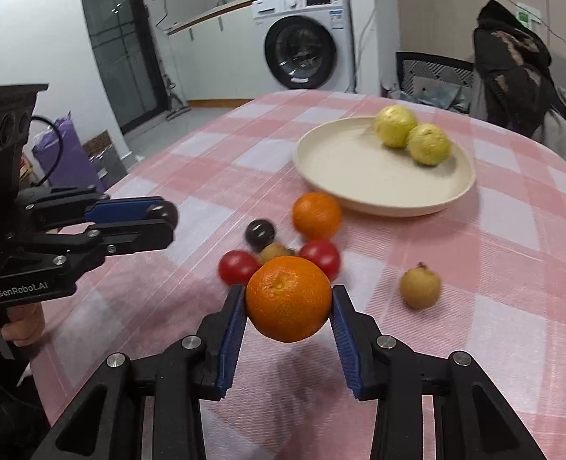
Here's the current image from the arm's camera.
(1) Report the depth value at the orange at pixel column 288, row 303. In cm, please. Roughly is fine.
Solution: 10 centimetres
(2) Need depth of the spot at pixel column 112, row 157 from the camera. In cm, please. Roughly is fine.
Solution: 132 centimetres
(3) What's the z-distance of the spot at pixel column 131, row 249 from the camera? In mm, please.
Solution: 131 millimetres
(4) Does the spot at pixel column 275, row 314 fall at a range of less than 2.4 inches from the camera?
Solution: no
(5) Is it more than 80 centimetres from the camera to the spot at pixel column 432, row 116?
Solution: no
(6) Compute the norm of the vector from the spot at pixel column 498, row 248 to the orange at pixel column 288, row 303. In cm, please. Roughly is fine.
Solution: 20 centimetres
